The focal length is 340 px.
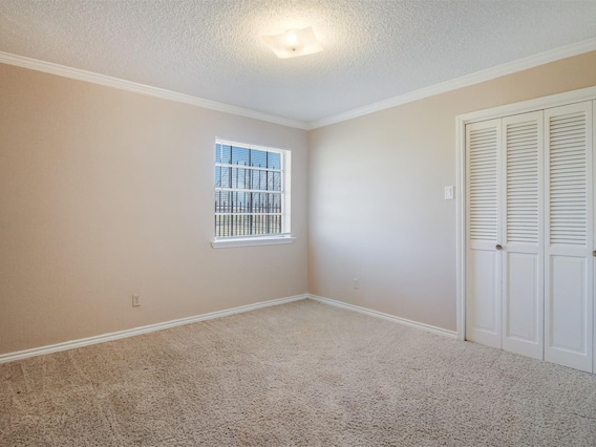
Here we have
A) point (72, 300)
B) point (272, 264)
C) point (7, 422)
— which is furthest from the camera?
point (272, 264)

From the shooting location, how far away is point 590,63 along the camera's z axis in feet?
8.39

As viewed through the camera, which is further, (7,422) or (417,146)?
(417,146)

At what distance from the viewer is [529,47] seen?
2.63 metres

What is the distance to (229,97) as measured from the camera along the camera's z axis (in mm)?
3798

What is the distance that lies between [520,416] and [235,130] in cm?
380

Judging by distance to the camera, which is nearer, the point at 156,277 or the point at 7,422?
the point at 7,422

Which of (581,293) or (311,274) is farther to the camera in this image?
(311,274)

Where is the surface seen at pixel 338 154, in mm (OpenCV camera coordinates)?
(536, -908, 4506)

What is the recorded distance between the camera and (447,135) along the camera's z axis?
3.39 m

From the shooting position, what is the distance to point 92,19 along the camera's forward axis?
2315mm

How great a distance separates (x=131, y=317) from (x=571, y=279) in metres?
3.94

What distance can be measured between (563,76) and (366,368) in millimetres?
2795

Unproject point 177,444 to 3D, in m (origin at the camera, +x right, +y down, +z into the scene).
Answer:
(-0.63, 1.15, 1.80)

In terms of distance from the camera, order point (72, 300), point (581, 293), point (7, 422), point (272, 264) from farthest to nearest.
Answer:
point (272, 264), point (72, 300), point (581, 293), point (7, 422)

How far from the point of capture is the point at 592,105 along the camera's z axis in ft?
8.39

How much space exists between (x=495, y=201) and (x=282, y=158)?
108 inches

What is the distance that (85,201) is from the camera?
3.19 m

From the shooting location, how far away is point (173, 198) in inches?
147

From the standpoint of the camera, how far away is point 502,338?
3.05 meters

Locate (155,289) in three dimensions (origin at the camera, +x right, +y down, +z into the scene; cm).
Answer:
(-149, 69, 361)

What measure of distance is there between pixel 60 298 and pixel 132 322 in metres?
0.68

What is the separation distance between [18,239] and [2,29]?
1577 mm
